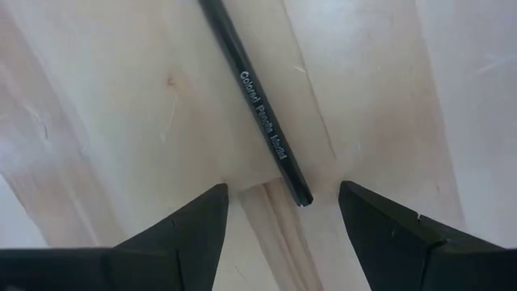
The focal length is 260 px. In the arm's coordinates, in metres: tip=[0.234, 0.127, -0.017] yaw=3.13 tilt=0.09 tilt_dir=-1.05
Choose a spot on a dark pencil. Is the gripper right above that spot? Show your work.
Dark pencil: pixel (216, 13)
Where the gripper would land: (284, 191)
Offset right in the picture ~ -0.025 m
Offset up in the picture ~ 0.067 m
Picture right, in the arm's axes = (cos(yaw), sin(yaw)) = (cos(3.13), sin(3.13)) = (-1.000, 0.012)
Picture up, in the arm's axes = (-sin(yaw), cos(yaw)) = (-0.012, -1.000)
Move = offset right * picture right + offset up * picture up = -0.025 * (-1.000, 0.012) + 0.067 * (-0.012, -1.000) = (0.024, -0.067) m
New position = tip + move = (0.234, 0.127) + (0.024, -0.067) = (0.258, 0.060) m
Length of the move = sqrt(0.024**2 + (-0.067)**2) = 0.071 m
Lined up (within 0.02 m)? 0.071 >= 0.02, so no
